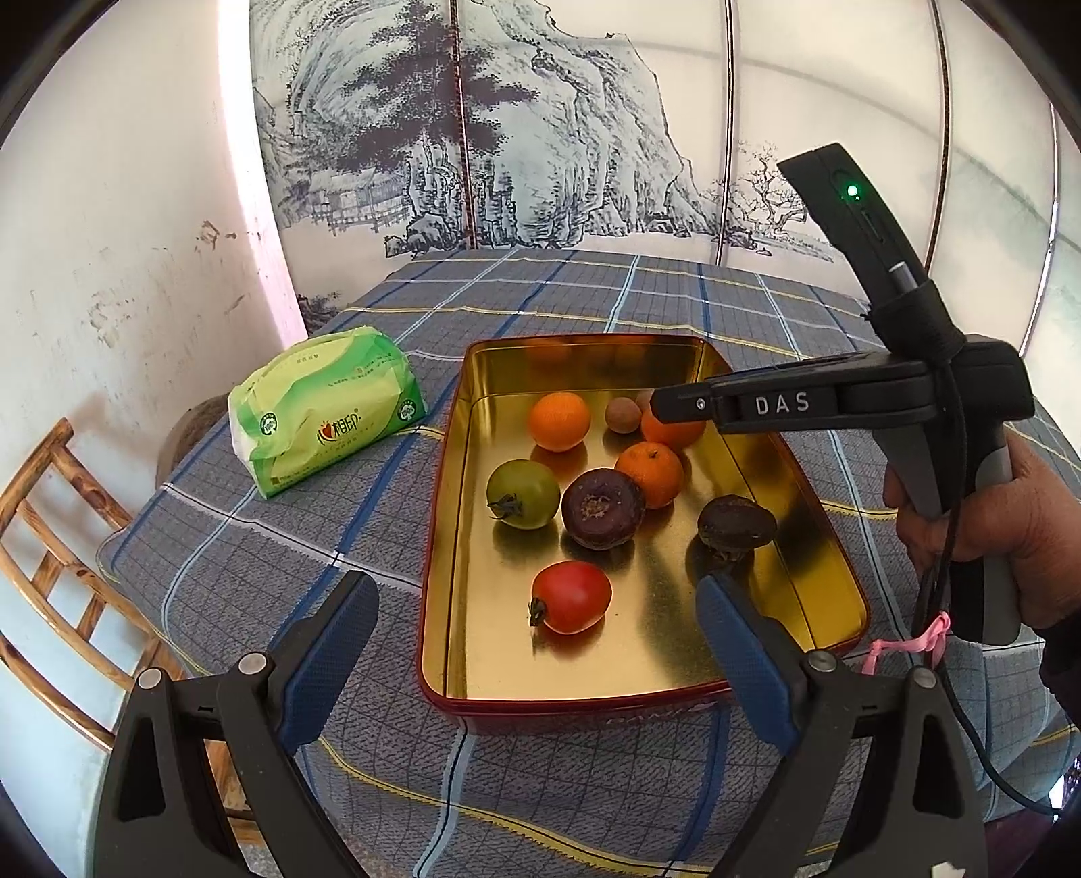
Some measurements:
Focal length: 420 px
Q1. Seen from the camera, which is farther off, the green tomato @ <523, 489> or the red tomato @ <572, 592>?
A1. the green tomato

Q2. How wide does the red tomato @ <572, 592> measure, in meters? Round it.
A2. 0.03 m

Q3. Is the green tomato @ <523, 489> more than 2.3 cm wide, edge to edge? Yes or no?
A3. yes

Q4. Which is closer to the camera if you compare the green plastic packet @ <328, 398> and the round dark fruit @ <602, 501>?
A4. the round dark fruit

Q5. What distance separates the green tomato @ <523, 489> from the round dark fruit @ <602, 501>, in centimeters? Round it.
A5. 4 cm

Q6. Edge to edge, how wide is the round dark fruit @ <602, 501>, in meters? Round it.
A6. 0.04 m

